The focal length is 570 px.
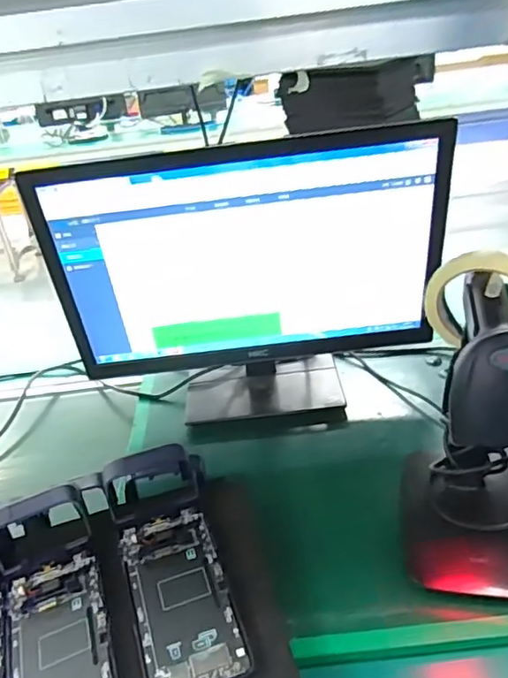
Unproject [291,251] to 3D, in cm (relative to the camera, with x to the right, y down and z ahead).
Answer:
(4.2, -10.0, 65.6)

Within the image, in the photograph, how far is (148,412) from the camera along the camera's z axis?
0.76m

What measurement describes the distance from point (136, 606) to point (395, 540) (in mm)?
244

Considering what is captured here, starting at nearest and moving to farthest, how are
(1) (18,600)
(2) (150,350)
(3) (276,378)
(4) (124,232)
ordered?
(1) (18,600), (4) (124,232), (2) (150,350), (3) (276,378)

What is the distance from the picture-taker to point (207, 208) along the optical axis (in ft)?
1.98

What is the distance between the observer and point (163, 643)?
0.42m

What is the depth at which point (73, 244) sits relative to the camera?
622mm

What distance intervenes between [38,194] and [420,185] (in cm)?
39.6

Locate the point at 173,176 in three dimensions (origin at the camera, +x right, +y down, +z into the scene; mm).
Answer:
(-82, -166, 588)

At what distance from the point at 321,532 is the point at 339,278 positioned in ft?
0.96

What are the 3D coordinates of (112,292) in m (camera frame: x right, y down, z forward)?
(-0.164, -0.054, 0.659)

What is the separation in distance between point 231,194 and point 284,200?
56mm

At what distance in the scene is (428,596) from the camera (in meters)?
0.49

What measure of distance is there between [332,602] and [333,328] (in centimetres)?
32.8

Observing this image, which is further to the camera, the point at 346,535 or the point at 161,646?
the point at 346,535

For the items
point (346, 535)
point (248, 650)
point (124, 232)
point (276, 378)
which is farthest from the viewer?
point (276, 378)

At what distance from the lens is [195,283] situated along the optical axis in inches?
26.43

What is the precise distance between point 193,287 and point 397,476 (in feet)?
1.03

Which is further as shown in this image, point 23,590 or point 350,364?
point 350,364

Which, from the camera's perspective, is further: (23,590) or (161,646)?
(23,590)

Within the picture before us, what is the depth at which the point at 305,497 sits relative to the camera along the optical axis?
22.52 inches

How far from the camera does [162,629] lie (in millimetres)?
429

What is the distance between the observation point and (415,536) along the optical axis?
529 mm
